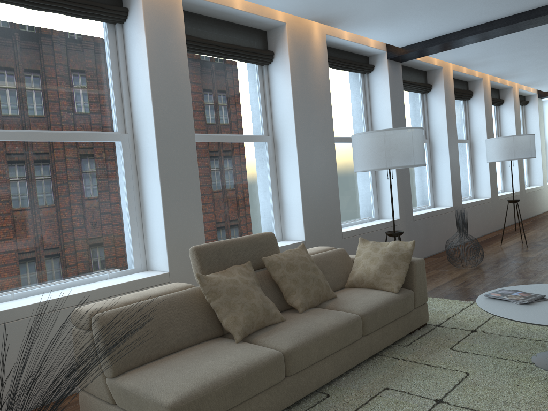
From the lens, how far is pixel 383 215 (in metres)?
6.81

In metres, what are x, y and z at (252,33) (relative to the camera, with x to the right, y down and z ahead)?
(-0.23, -1.83, 5.06)

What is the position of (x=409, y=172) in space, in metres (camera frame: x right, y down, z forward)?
(1.96, -0.48, 6.89)

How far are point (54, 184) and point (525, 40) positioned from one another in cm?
635

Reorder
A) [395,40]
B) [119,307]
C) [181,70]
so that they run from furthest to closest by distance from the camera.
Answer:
1. [395,40]
2. [181,70]
3. [119,307]

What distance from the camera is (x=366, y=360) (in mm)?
3331

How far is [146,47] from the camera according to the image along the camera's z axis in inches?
149

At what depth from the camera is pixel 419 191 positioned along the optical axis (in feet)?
25.7

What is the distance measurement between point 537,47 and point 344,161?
11.8 ft

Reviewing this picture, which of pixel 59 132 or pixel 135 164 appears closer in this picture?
pixel 59 132

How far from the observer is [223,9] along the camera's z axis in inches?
176

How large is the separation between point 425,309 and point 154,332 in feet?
7.52

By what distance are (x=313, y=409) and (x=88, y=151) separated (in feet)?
8.34

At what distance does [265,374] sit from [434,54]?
19.3ft

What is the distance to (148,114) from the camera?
12.6ft

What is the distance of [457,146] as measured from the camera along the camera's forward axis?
820 cm

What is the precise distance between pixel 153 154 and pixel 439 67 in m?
5.78

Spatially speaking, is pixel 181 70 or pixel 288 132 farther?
pixel 288 132

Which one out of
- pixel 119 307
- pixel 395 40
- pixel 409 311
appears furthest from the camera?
pixel 395 40

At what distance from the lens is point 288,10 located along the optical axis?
4.67 meters

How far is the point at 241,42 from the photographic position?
4.93m

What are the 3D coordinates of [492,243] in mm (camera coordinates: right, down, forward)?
(3650, 640, 7944)
